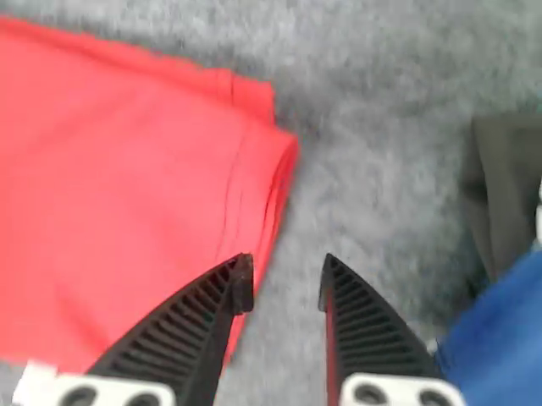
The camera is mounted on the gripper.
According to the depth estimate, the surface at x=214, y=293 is 0.113 meters from the camera.
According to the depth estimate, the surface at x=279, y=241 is 0.199 meters from the camera.
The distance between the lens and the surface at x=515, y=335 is 0.129 meters.
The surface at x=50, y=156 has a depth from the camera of 0.189 meters.
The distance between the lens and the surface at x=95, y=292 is 0.207 meters.
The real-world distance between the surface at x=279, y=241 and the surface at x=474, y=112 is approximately 0.113 meters.
